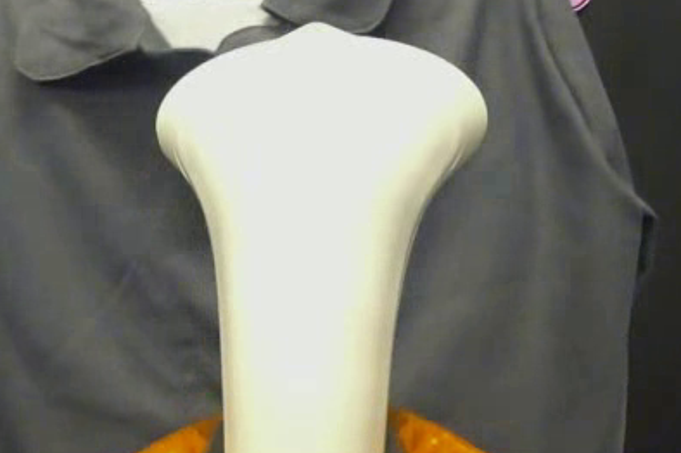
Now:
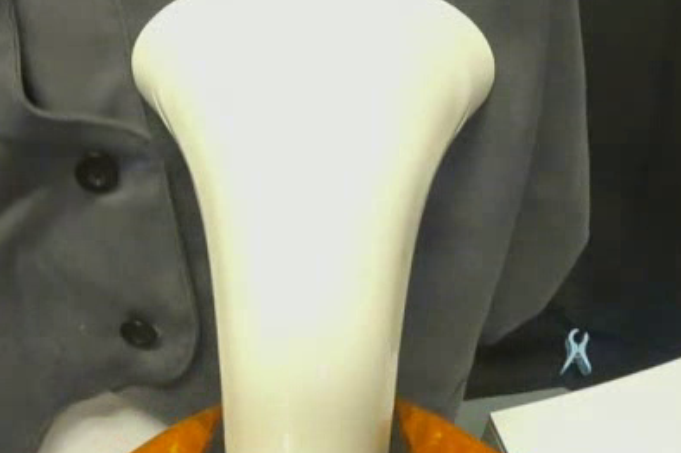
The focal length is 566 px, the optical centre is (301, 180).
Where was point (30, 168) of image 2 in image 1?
out of view
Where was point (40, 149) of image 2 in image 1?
out of view
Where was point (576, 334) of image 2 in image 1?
out of view
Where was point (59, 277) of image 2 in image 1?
out of view
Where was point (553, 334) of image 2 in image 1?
out of view
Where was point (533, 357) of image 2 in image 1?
out of view
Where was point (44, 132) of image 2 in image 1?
out of view
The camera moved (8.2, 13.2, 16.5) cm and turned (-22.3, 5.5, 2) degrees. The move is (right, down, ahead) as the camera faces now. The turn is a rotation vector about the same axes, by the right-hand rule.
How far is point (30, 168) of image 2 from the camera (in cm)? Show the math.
Same point in image 1: out of view, so can't triangulate
Estimated depth ~ 19.3 cm
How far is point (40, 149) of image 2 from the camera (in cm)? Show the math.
Same point in image 1: out of view, so can't triangulate
Estimated depth ~ 19.1 cm
